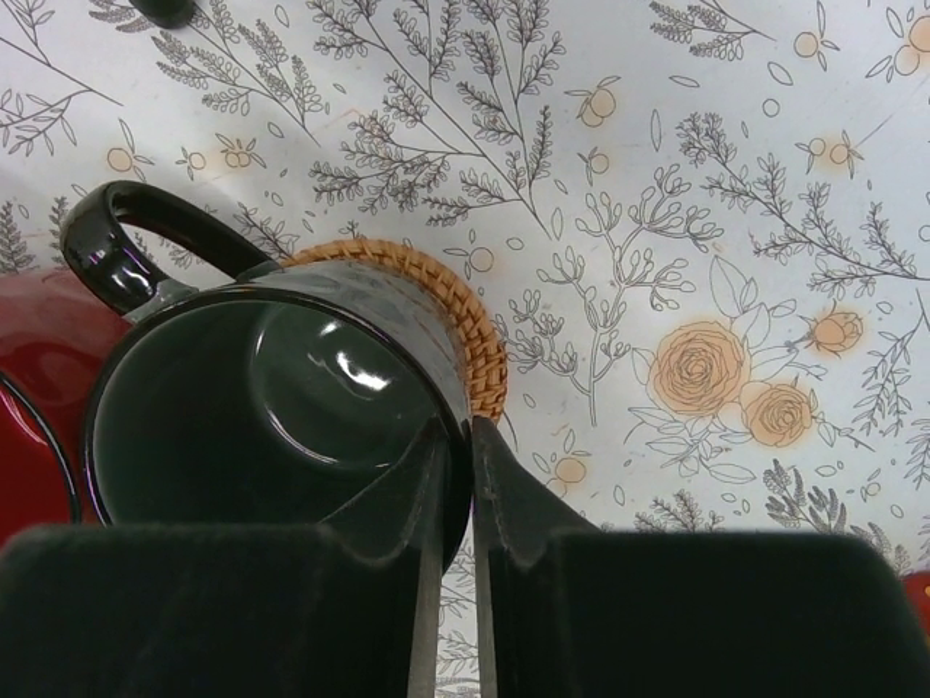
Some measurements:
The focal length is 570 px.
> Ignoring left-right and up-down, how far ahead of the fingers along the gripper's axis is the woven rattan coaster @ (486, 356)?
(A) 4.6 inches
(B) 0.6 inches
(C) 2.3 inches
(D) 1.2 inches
C
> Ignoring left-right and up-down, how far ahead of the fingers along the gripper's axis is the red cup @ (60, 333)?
0.7 inches
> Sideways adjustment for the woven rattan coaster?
right: 0.4 inches
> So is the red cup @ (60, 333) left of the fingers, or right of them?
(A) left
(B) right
A
